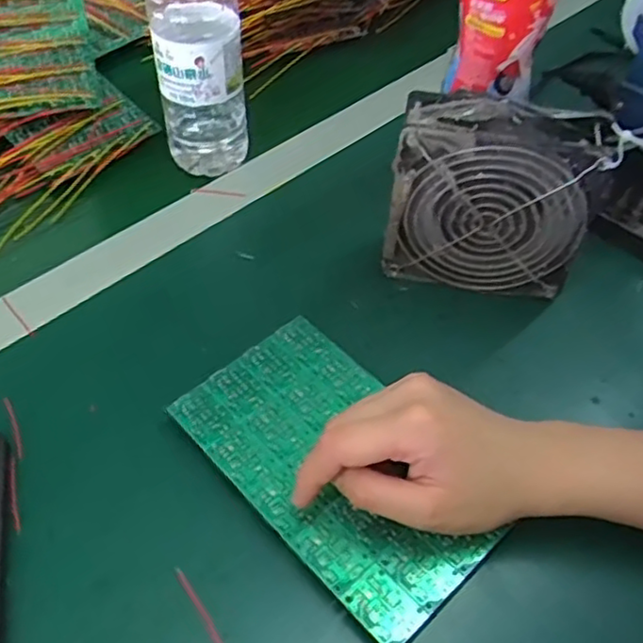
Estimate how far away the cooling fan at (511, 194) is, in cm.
42.3
